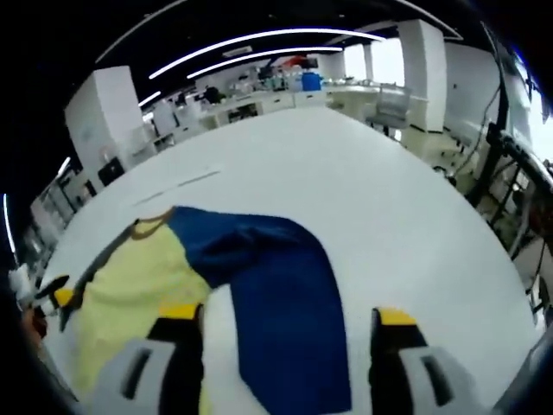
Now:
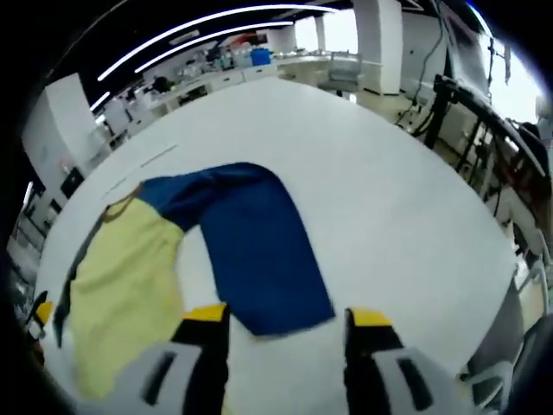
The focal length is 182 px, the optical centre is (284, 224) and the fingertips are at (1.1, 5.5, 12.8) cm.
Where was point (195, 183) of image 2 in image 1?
[231, 238]
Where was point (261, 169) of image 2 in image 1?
[302, 232]
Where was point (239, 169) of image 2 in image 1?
[279, 227]
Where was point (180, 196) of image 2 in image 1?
[211, 247]
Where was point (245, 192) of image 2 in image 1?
[284, 260]
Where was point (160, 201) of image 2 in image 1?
[190, 241]
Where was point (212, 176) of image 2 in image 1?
[250, 235]
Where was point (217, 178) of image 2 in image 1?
[255, 237]
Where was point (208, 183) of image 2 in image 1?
[245, 242]
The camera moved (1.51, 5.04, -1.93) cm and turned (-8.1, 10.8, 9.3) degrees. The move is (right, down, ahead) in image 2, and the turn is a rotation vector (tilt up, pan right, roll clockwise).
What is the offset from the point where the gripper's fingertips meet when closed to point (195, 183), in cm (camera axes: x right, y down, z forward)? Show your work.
In image 1: (231, 238)
Lens distortion: too large to triangulate
Depth ≈ 19.8 cm
Right of the camera ≈ -10.8 cm
Down from the camera ≈ -4.9 cm
From the fingertips = (right, down, depth) − fingertips = (-10.8, -4.9, 19.8) − (1.1, 5.5, 12.8) = (-11.9, -10.4, 7.0) cm
Between the fingers? no
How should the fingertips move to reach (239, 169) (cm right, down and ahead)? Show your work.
In image 1: (279, 227)
Lens distortion: too large to triangulate
Depth ≈ 21.9 cm
Right of the camera ≈ -5.7 cm
Down from the camera ≈ -6.9 cm
From the fingertips = (right, down, depth) − fingertips = (-5.7, -6.9, 21.9) − (1.1, 5.5, 12.8) = (-6.8, -12.4, 9.1) cm
Between the fingers? no
